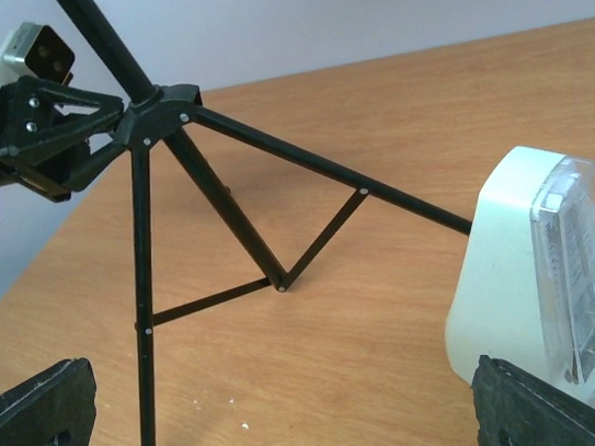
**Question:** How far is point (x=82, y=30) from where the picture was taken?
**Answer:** 25.6 cm.

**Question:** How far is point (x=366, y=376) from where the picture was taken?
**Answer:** 37.4 cm.

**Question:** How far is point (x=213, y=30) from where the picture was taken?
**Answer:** 80.2 cm.

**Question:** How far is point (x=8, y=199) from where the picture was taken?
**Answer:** 77.1 cm.

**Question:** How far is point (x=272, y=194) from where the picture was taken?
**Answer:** 59.7 cm.

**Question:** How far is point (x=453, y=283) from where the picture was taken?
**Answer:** 40.2 cm.

